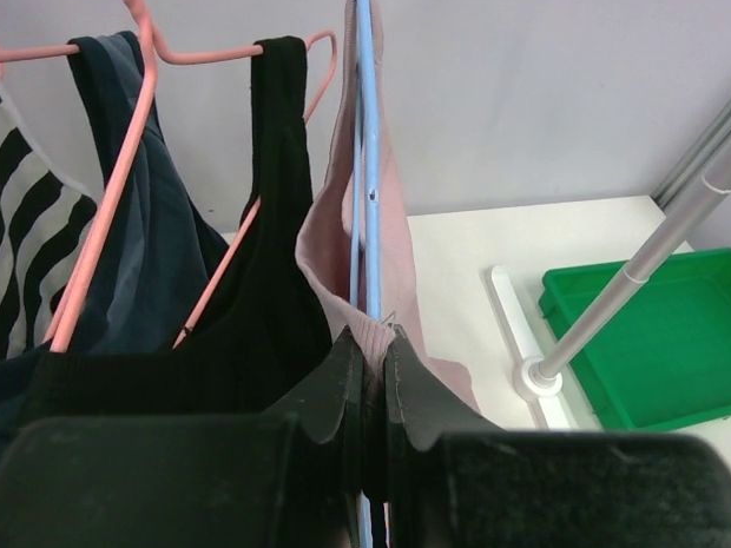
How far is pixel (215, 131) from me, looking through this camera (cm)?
Approximately 58.2 centimeters.
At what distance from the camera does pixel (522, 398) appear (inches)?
Maybe 23.7 inches.
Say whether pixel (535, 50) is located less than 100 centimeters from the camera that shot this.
Yes.
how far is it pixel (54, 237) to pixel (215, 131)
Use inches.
Around 10.8 inches, point to point.
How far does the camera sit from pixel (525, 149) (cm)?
Roughly 73.1 centimeters.
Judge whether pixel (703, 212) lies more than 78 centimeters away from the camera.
No.
